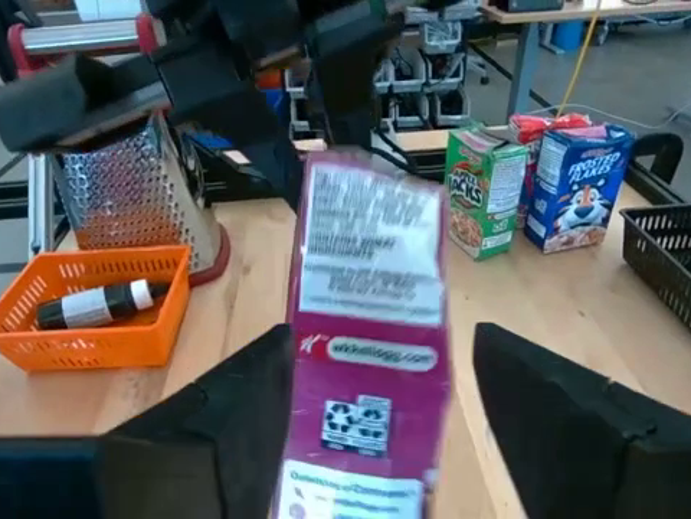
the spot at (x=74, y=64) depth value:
5.8 inches
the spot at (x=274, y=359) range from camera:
3.3 inches
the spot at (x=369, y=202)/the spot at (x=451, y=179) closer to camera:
The spot at (x=369, y=202)
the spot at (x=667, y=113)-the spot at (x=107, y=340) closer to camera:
The spot at (x=107, y=340)
